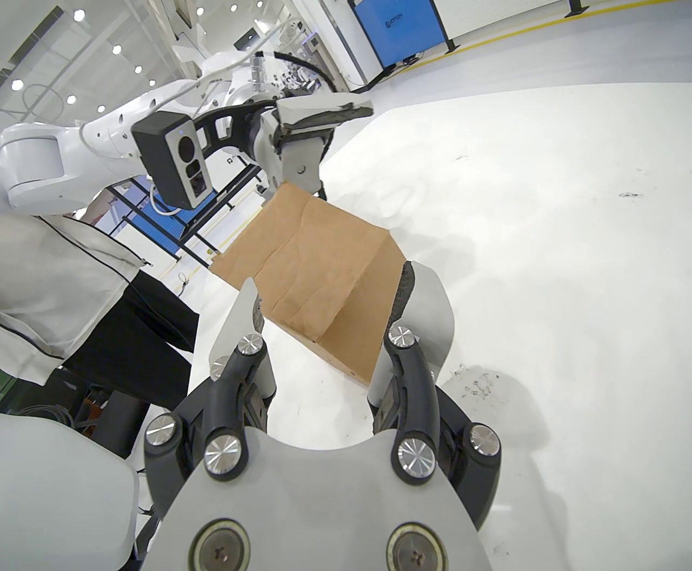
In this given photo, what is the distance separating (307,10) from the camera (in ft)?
9.92

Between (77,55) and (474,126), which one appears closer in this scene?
(474,126)

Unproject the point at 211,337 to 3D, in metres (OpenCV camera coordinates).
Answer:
(-0.179, 0.085, 0.405)

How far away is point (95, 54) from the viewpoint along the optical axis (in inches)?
127.25

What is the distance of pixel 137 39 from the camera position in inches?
135.55

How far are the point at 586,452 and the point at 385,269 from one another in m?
0.13

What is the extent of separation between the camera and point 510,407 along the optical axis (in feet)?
0.43

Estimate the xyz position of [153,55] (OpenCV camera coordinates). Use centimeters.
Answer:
(-269.5, -360.7, 381.9)

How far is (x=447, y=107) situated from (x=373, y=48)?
12.921 feet

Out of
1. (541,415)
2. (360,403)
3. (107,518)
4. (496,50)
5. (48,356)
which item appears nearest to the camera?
(541,415)

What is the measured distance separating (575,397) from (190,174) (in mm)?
284

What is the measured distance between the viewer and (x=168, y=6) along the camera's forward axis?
3464 mm

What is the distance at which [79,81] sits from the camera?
336.8 centimetres

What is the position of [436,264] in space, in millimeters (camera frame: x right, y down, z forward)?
(95, -16, 221)

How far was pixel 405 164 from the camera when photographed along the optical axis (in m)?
0.36

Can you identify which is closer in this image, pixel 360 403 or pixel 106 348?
pixel 360 403

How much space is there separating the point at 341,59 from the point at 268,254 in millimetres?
4367

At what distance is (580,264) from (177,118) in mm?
289

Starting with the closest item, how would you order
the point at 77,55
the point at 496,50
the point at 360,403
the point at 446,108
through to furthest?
the point at 360,403 → the point at 446,108 → the point at 496,50 → the point at 77,55

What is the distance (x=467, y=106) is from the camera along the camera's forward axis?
351 mm

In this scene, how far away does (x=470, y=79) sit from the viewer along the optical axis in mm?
1861

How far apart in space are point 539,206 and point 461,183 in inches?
3.59

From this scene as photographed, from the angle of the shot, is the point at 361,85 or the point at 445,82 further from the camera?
the point at 361,85
